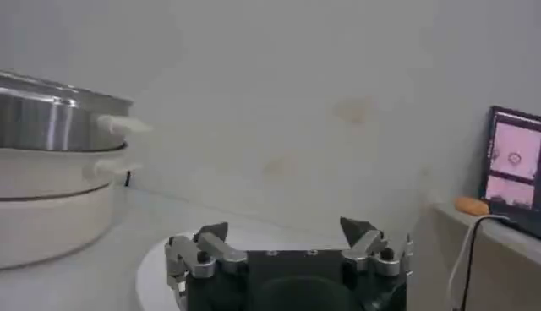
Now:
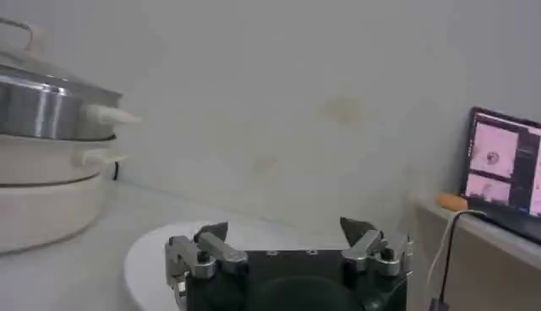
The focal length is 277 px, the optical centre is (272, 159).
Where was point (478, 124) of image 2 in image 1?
[498, 124]
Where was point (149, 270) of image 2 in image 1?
[161, 282]
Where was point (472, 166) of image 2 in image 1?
[492, 168]
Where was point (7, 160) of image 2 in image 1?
[19, 173]
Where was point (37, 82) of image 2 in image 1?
[47, 95]
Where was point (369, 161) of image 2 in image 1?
[383, 165]
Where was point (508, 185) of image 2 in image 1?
[532, 187]
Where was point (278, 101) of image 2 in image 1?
[288, 105]
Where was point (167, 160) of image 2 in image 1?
[178, 167]
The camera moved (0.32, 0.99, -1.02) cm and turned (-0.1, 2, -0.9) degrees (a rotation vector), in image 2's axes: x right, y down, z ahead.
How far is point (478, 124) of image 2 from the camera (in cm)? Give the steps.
Match in image 1: (498, 124)
Lens distortion: small
Without the rotation = (498, 124) rotated by (0.1, -2, 0.9) degrees = (483, 128)
Disparity in x = 483 - 478 = 5 px, too small to triangulate
Depth by eye: about 64.9 cm
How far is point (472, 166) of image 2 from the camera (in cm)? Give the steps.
Match in image 1: (492, 168)
Lens distortion: small
Without the rotation = (492, 168) rotated by (0.1, -2, 0.9) degrees = (476, 171)
Disparity in y = 171 - 166 = 5 px, too small to triangulate
Depth by eye: about 64.0 cm
